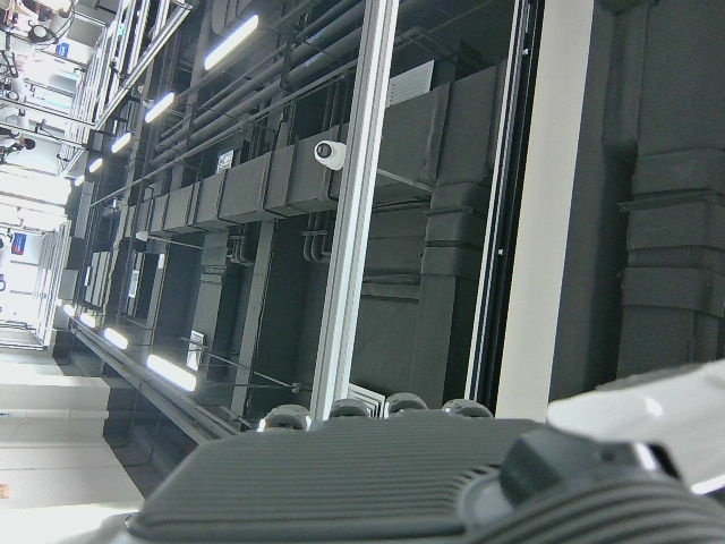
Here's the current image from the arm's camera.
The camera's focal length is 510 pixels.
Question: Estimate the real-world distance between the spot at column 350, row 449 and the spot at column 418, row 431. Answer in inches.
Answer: Just about 0.7 inches.

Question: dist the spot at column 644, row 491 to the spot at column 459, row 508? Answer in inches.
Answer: It's about 1.1 inches.

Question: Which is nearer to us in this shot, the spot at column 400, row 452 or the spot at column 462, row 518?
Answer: The closer one is the spot at column 462, row 518.

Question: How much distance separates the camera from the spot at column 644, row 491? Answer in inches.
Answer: Around 2.8 inches.

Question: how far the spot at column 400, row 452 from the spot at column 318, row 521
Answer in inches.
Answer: Somewhere around 0.9 inches.

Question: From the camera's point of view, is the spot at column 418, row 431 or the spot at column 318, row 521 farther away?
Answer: The spot at column 418, row 431 is the more distant one.

